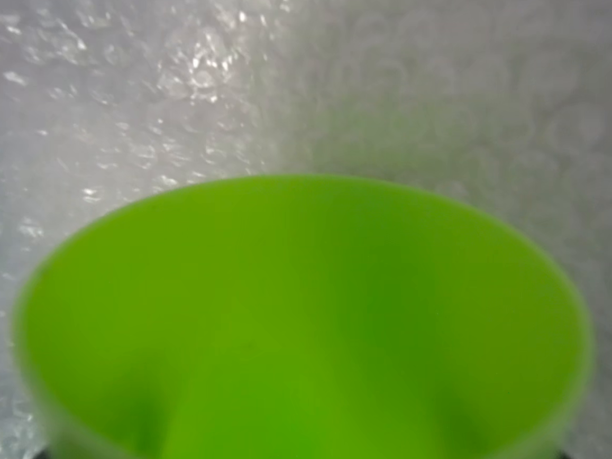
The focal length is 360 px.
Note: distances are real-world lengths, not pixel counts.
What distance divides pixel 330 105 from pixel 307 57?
0.014m

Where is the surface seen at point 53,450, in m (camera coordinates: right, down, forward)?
(-0.050, 0.040, 0.071)

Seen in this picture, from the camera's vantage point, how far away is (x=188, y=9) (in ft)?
0.354

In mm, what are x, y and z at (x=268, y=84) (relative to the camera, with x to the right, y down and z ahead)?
(-11, -41, 105)

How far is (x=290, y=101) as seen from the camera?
0.341 feet

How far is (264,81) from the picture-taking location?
0.105 meters

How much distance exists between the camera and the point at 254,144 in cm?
11.5

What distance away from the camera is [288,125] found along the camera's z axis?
107 millimetres

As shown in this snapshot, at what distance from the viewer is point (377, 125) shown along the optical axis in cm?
9.9

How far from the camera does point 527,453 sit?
0.074 m

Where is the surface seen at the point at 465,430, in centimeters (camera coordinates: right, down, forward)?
(4.1, 4.8, 9.7)

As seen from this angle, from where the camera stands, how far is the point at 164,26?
0.373 feet

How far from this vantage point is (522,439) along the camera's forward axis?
0.258 ft
